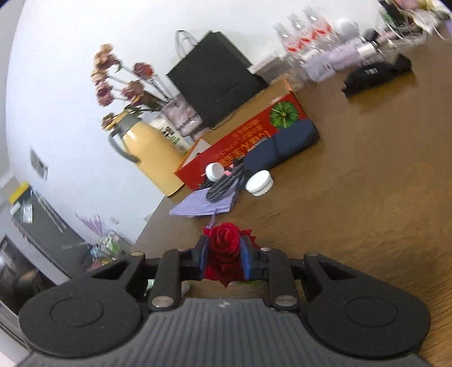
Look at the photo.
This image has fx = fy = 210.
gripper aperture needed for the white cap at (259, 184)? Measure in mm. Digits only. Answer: 38
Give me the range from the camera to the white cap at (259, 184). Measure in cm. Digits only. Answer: 29.4
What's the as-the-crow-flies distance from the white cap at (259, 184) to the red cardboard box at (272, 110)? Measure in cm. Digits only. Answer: 16.1
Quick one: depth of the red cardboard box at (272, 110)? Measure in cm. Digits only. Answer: 36.5
